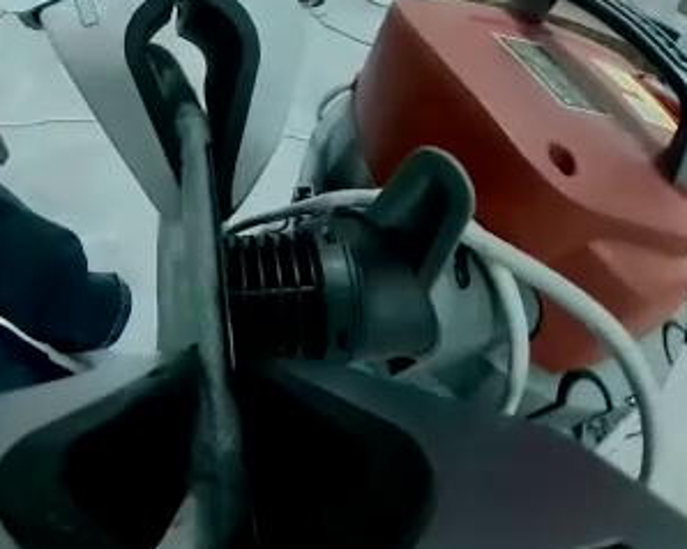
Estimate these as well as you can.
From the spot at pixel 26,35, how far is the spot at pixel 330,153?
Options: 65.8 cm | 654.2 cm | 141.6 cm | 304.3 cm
141.6 cm
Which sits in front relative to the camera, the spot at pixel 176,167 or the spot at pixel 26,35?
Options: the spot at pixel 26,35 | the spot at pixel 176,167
the spot at pixel 176,167
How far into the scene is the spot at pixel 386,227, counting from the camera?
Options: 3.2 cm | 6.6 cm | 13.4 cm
13.4 cm
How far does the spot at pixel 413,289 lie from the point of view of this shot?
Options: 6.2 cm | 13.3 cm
13.3 cm
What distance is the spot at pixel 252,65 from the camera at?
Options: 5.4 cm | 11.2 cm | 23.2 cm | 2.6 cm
11.2 cm
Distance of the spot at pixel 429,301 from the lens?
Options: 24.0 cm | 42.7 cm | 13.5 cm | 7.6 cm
13.5 cm
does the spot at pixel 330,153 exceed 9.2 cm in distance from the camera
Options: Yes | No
Yes
